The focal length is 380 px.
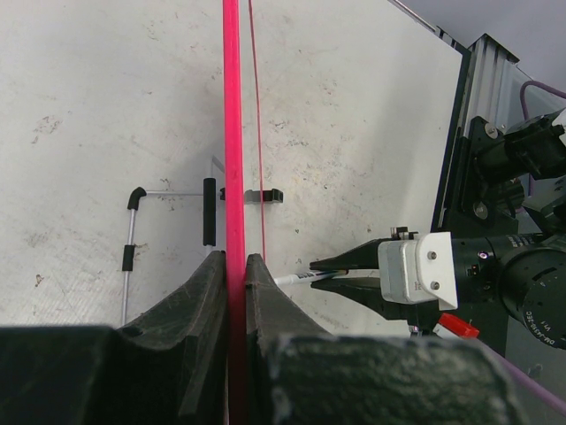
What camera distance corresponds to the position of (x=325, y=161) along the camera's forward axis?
523mm

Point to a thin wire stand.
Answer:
(131,252)

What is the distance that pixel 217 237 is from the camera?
42.2 centimetres

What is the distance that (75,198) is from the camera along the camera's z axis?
0.368 metres

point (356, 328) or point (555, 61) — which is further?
point (555, 61)

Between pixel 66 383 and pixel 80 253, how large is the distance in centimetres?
37.4

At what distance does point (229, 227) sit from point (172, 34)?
1.437ft

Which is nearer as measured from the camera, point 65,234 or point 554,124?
point 65,234

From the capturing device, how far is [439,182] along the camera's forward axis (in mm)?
608

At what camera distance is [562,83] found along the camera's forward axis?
0.822m

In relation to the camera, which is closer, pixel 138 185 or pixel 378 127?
pixel 138 185

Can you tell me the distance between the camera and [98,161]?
388mm

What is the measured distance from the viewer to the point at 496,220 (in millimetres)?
636

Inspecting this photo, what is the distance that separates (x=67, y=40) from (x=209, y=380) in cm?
46.5

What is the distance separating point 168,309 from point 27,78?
0.414m

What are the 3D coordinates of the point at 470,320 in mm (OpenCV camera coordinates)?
(259, 150, 551)

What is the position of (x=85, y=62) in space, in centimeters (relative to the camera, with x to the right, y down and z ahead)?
(-22.2, -16.9, 41.2)

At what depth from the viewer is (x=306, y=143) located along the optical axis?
0.517 metres
